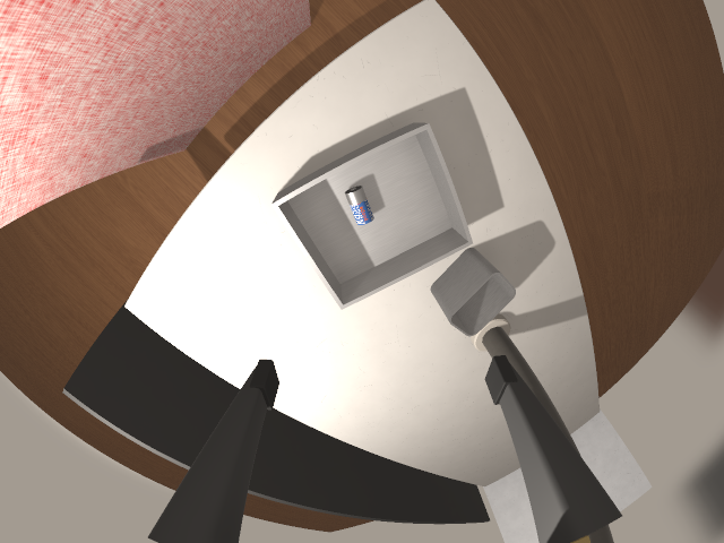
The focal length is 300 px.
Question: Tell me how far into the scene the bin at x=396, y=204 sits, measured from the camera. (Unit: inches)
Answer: Close to 16.8 inches.

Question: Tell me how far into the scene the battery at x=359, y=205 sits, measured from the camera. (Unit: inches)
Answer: Close to 15.5 inches.

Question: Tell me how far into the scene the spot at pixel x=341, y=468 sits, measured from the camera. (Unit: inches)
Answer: Close to 27.4 inches.

